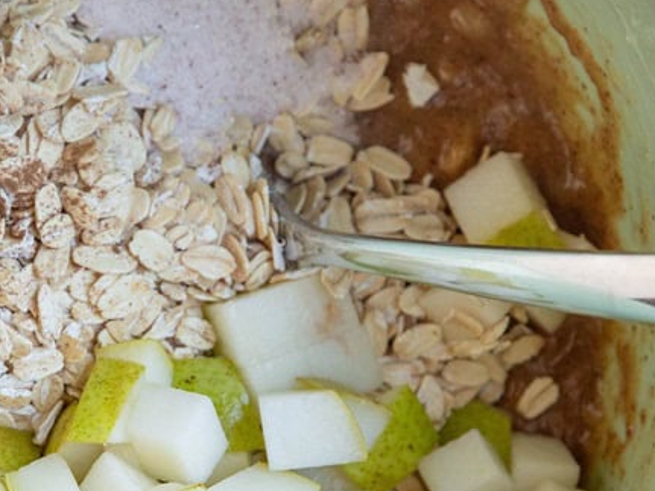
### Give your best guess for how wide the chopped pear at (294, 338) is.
Somewhere near 2.2 cm.

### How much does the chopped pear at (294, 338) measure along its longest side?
That's around 3.3 cm.

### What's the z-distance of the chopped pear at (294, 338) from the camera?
It's about 38.1 cm away.

